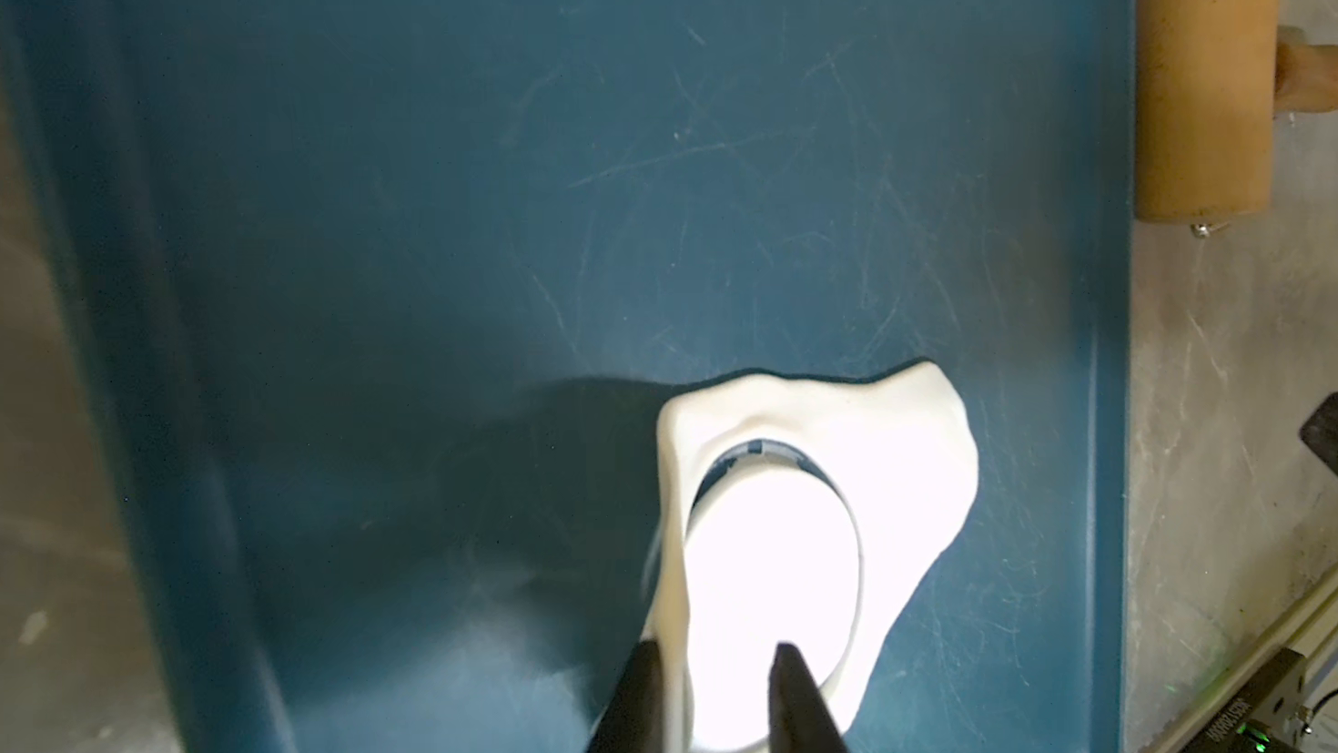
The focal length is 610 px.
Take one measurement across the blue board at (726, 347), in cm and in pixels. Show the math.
Actual span ≈ 27.8 cm
Edge pixels: (80, 347), (1125, 347)
Span in pixels = 1125 − 80 = 1045 px
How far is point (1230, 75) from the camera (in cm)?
20.2
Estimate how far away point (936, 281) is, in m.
0.176
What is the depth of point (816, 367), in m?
0.156
